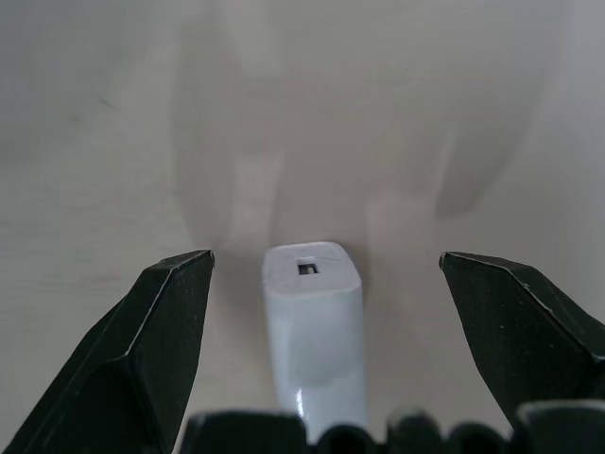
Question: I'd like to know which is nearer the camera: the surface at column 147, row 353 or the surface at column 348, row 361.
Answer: The nearer one is the surface at column 147, row 353.

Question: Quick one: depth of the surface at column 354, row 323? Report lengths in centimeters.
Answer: Roughly 8.8 cm from the viewpoint.

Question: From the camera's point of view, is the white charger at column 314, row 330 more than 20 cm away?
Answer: No

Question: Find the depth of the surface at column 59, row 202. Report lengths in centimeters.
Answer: 10.2 cm.

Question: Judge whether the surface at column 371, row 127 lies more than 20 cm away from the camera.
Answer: No

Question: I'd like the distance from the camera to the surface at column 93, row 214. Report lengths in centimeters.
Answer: That's 10.4 cm.

